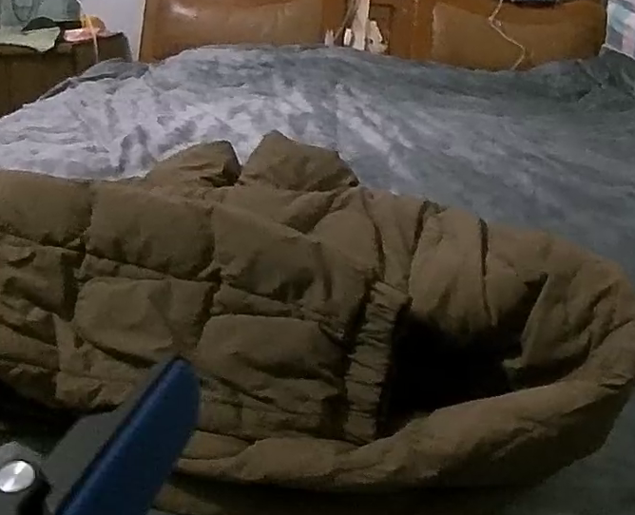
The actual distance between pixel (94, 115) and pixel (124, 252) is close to 102 cm.
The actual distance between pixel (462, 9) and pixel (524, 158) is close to 111 cm.
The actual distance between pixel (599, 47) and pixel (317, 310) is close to 194 cm.
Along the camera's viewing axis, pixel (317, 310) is 34 cm out.
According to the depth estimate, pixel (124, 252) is 38 cm from the camera.
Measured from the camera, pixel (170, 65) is 169 cm away.
